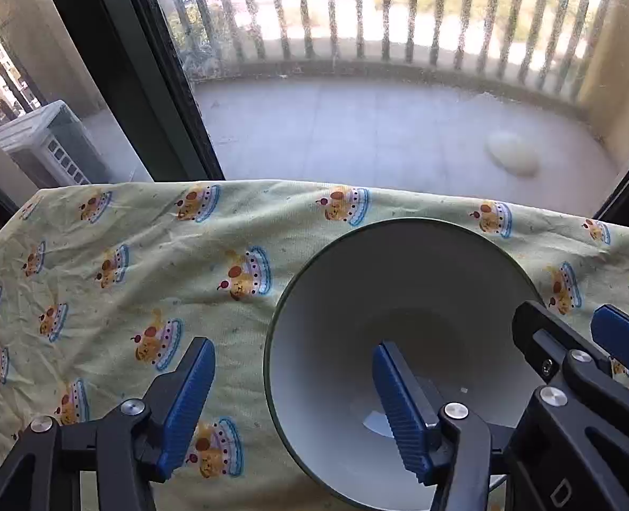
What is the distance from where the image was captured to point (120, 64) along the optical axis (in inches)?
10.82

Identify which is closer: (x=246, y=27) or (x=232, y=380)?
(x=232, y=380)

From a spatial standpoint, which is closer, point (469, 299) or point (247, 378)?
point (469, 299)

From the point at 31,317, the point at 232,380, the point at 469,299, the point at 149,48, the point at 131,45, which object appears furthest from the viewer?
the point at 149,48

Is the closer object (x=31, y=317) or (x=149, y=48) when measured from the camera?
(x=31, y=317)

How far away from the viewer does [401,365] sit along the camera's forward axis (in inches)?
3.82

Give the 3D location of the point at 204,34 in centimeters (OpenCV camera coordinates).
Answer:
(-13.1, -27.8, 32.3)

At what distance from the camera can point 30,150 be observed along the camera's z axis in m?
0.858

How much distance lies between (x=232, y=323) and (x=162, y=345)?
51 mm

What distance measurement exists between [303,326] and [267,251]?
0.093 metres

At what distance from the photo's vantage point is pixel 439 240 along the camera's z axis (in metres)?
0.148

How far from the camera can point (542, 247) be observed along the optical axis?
0.685ft

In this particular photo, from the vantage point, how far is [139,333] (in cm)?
19.7

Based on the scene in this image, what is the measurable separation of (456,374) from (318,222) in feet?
0.446

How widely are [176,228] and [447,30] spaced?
14.15 inches

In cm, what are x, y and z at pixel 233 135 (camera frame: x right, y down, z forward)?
(-12.0, -18.3, 46.2)

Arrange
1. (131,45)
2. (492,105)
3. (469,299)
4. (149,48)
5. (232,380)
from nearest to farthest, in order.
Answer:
1. (469,299)
2. (232,380)
3. (131,45)
4. (149,48)
5. (492,105)

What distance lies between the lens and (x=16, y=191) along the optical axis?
73.7cm

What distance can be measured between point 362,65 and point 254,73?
0.455 ft

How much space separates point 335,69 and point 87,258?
0.349 meters

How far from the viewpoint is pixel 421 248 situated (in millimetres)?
151

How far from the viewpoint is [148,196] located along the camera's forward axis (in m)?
0.255

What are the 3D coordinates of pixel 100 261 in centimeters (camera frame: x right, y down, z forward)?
(-17.6, 0.4, 22.9)
